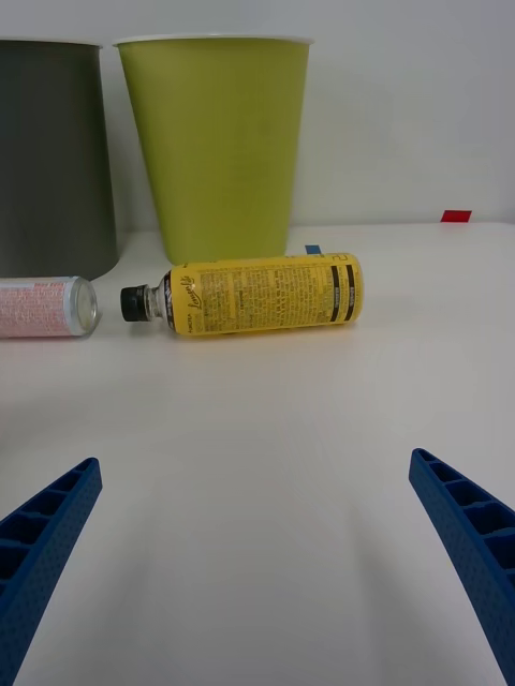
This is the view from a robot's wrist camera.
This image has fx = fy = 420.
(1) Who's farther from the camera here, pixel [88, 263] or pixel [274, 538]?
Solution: Pixel [88, 263]
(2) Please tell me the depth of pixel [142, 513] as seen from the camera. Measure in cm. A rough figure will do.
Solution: 23 cm
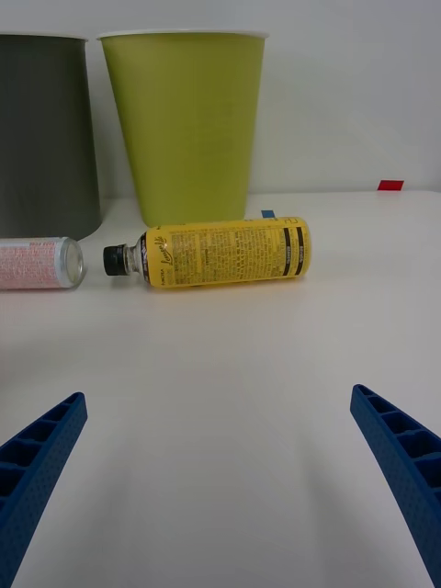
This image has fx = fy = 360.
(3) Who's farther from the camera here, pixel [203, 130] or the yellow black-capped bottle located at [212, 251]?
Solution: Pixel [203, 130]
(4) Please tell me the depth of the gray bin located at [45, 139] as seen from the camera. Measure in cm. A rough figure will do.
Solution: 40 cm
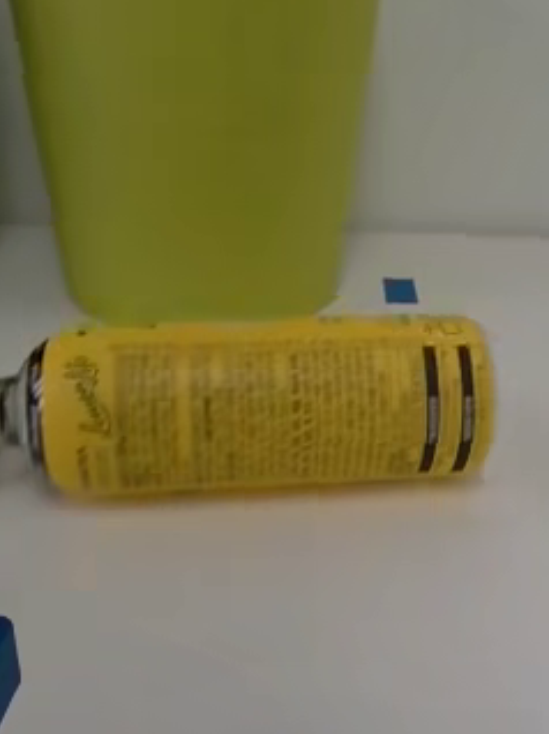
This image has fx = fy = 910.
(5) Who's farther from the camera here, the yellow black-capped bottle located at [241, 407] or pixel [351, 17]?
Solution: Pixel [351, 17]
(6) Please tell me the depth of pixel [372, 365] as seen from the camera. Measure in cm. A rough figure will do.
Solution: 32 cm
